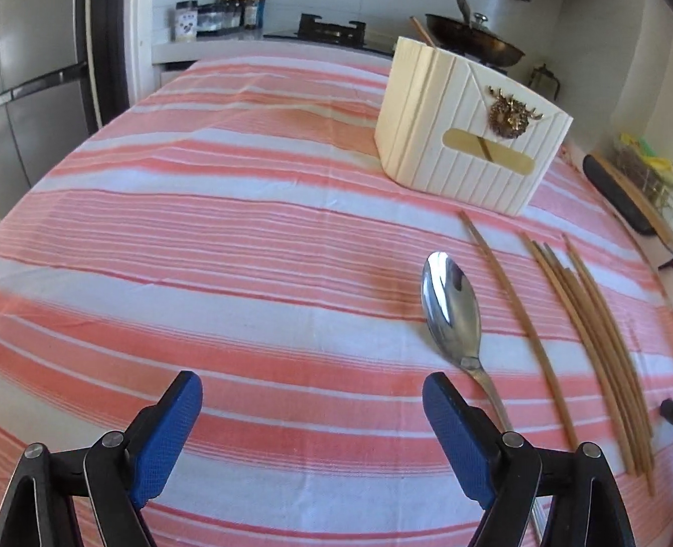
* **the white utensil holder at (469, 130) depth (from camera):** 21.5 centimetres.
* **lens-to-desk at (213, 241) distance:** 17.4 centimetres.
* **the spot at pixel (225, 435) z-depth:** 10.6 centimetres.
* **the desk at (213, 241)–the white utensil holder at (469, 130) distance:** 20.9 centimetres.
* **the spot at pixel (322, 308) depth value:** 15.8 centimetres.
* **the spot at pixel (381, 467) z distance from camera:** 10.9 centimetres.
